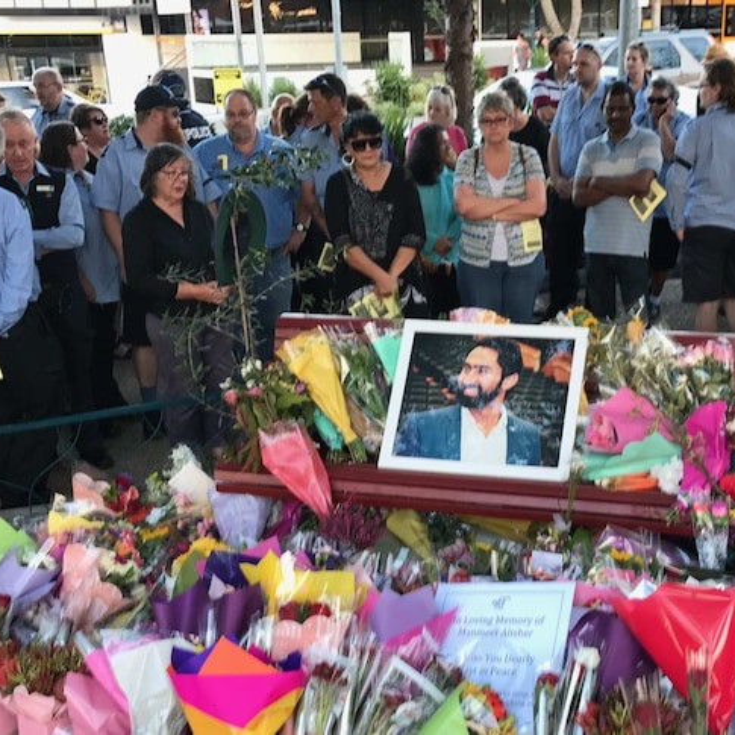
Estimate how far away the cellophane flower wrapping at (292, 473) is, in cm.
286.9
